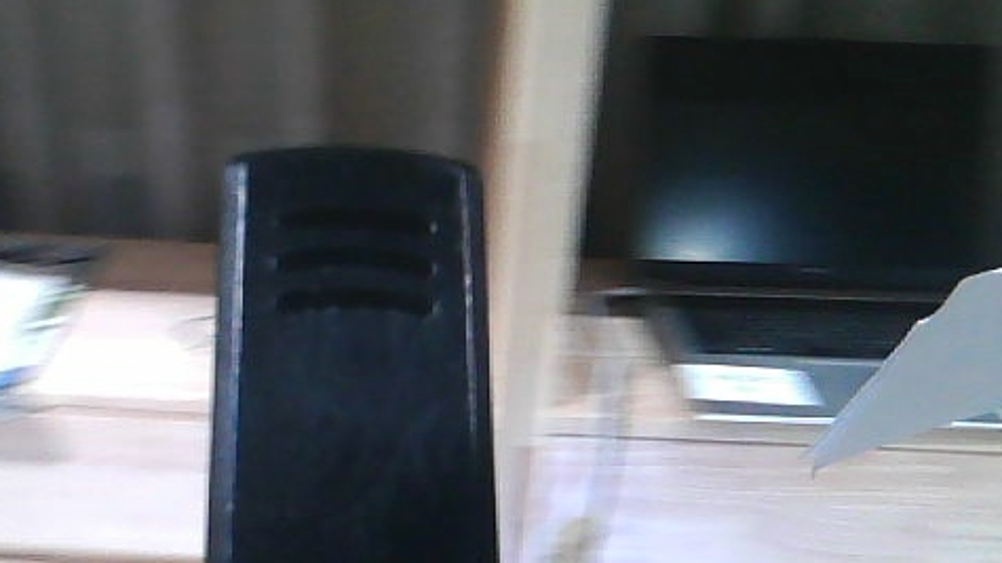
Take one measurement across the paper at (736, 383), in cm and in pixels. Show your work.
Physical size: about 9.4 cm
Edges: (681, 380), (816, 389)
Apparent size = sqrt((816 - 681)^2 + (389 - 380)^2) = 135 px
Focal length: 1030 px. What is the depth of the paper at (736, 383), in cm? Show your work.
Distance from the camera = focal length * physical size / apparent size = 1030 * 9.4 / 135 = 71.7 cm
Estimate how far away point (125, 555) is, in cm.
82.1
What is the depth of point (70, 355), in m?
0.781
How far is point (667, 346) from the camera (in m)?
0.802
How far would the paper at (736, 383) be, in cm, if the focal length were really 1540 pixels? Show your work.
Distance from the camera = focal length * physical size / apparent size = 1540 * 9.4 / 135 = 107.2 cm
